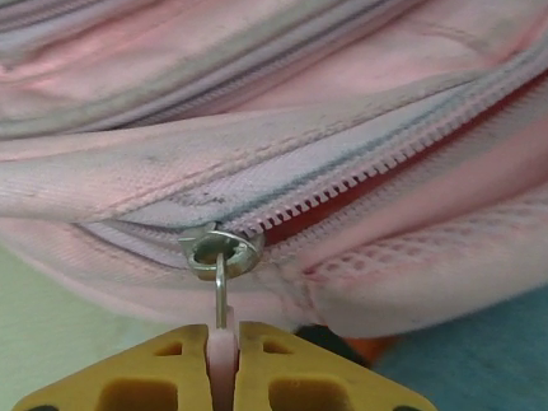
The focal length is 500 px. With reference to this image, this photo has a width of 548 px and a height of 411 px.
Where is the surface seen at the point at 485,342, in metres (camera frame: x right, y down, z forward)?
(0.053, 0.034, 0.134)

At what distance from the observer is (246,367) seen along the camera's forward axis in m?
0.076

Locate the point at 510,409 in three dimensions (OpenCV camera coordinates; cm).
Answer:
(5.5, 4.7, 12.7)

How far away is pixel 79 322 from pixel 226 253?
11.3 cm

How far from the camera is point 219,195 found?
0.310 ft

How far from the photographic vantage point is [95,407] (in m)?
0.065

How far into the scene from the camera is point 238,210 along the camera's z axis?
9.4cm

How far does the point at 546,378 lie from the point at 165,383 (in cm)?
9.9

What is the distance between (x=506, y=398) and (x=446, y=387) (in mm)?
13

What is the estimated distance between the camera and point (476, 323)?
136 mm

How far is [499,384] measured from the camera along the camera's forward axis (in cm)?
13.0

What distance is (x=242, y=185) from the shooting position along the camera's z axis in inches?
3.70

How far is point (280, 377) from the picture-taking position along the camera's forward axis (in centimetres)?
7.4

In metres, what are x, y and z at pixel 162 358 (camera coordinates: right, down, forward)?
(-0.017, 0.024, 0.078)

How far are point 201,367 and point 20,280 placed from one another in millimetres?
148

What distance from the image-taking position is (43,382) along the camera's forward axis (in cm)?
17.7
